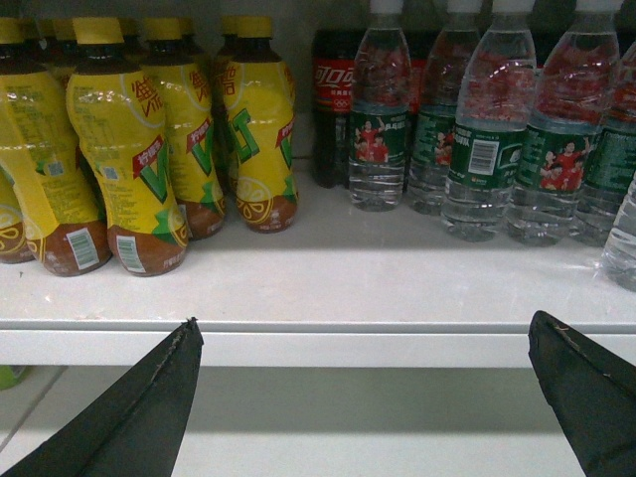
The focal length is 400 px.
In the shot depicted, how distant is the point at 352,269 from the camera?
0.379m

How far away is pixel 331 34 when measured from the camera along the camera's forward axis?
450 mm

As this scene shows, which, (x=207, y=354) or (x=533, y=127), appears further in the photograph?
(x=533, y=127)

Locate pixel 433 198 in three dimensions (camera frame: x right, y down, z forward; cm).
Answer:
(12.3, -5.8, 45.8)

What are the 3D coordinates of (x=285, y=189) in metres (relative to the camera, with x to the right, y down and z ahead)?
(-0.042, -0.062, 0.416)

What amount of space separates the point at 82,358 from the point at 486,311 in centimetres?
32.4

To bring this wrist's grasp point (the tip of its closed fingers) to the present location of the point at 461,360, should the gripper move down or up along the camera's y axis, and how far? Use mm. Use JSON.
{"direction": "down", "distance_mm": 66}

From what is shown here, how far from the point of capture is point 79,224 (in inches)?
13.58

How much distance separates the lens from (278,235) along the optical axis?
433 millimetres

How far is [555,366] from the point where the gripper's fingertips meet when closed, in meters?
0.045

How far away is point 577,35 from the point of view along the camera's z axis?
330mm

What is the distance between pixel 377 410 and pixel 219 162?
37.2 cm

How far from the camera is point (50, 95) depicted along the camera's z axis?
0.298 metres

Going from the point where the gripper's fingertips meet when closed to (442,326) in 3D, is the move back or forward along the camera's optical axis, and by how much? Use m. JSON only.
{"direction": "forward", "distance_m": 0.214}

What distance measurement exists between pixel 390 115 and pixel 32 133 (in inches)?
12.50

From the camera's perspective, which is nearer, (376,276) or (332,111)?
(376,276)

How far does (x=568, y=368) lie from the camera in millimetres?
86

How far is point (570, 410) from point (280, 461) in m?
0.464

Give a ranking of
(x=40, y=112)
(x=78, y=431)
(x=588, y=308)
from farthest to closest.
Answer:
1. (x=588, y=308)
2. (x=40, y=112)
3. (x=78, y=431)

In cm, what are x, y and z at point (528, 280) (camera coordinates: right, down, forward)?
(18.4, 2.9, 36.2)

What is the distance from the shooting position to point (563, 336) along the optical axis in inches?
3.46

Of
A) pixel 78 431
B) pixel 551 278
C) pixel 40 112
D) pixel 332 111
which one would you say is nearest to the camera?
pixel 78 431

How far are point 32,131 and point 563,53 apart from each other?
43.1cm

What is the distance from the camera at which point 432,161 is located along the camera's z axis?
1.442ft

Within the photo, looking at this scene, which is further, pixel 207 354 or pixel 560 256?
pixel 560 256

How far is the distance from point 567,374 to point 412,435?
1.541ft

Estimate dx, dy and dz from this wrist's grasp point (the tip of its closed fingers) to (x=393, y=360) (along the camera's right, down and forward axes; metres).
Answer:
(0.044, 0.066, 0.216)
